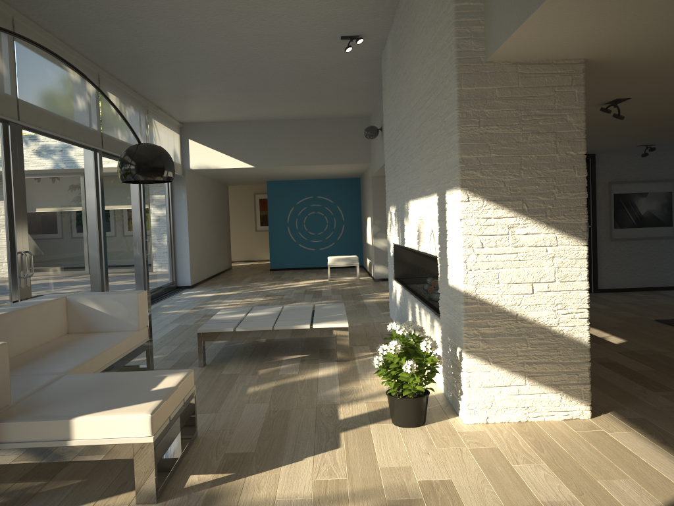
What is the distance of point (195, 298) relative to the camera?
935cm

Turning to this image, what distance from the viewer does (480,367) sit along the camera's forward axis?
3175 mm

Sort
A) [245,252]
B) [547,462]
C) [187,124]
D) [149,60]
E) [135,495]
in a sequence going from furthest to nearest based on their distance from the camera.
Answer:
[245,252] > [187,124] > [149,60] > [547,462] > [135,495]

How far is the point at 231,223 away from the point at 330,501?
16.1 meters

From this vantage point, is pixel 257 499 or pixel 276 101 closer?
pixel 257 499

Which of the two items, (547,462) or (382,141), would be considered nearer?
(547,462)

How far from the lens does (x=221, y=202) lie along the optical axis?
14363 mm

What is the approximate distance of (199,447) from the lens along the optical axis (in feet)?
9.81

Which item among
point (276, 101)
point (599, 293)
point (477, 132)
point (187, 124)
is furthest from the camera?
point (187, 124)

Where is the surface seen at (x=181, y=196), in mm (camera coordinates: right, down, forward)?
(-2860, -912, 10769)

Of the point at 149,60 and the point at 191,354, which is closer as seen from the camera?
the point at 191,354

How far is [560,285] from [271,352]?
277 cm

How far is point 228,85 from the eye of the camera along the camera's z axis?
26.3ft

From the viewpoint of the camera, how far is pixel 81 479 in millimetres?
2661

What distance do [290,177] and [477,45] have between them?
10.5 meters

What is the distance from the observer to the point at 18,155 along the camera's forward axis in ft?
16.5

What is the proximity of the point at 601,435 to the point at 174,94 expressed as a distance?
728 centimetres

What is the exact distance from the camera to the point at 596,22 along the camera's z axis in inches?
100

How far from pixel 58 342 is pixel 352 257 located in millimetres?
7696

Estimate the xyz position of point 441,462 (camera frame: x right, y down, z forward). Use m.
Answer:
(0.48, 1.00, 2.70)

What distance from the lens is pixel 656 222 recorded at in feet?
26.9

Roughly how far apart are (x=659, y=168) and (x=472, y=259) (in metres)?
6.41

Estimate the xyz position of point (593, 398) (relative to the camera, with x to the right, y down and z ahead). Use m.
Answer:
(1.56, 0.93, 3.56)
